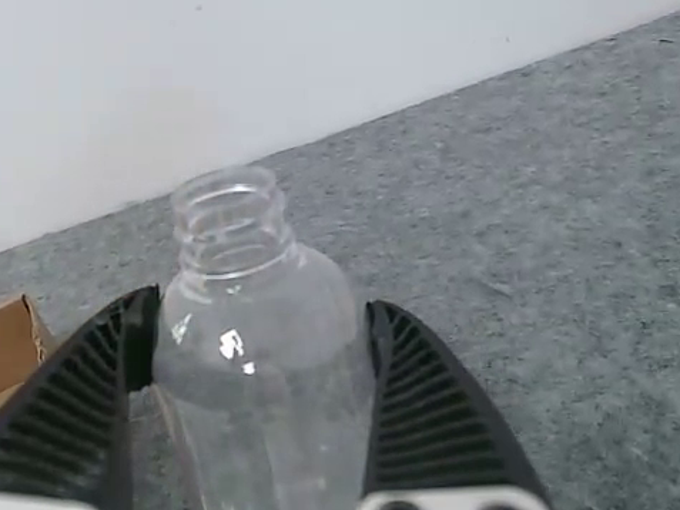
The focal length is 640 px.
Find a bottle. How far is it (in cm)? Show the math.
Position in the image: (261, 363)
Opposite edges: (157, 344), (367, 344)
Span in pixels = 367 - 157 = 210 px
Actual span: about 3.8 cm
Depth = focal length * actual span / span in pixels = 640 * 3.8 / 210 = 11.6 cm
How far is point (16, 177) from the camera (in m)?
0.464
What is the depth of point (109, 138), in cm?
46.6
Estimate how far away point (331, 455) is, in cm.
11.9
